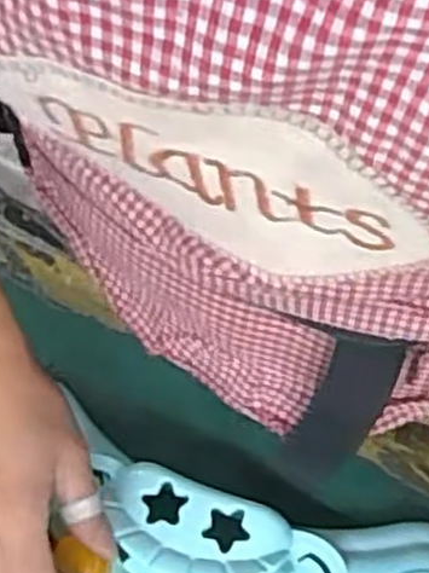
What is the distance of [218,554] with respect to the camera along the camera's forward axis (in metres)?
0.436

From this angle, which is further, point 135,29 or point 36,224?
point 36,224

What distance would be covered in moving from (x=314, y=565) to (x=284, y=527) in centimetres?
2.5

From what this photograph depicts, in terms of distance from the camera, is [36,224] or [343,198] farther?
[36,224]

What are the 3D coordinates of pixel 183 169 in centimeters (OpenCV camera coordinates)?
(-0.8, -3.1, 26.1)

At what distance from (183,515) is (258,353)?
0.101 m

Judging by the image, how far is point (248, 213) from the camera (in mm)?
269

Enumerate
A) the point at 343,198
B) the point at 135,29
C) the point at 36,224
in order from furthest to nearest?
1. the point at 36,224
2. the point at 343,198
3. the point at 135,29

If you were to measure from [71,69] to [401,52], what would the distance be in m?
0.078

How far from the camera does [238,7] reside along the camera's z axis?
0.617ft

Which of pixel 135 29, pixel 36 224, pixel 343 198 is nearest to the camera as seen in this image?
pixel 135 29

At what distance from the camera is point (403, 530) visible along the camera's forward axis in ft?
1.530

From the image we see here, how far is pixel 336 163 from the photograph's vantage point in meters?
0.223

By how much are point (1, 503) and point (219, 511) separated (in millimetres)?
114

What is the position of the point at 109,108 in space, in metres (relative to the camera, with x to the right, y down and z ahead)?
(-0.026, -0.043, 0.238)

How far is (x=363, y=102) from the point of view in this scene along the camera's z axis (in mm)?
200

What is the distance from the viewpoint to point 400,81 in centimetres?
19.0

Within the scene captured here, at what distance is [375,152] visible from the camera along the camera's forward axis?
0.209 m

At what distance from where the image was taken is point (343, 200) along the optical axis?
23.7cm

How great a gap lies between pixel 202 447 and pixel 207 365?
12.1 centimetres

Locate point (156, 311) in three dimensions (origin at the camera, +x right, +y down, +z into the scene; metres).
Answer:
(-0.028, 0.013, 0.441)

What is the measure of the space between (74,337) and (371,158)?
0.382m
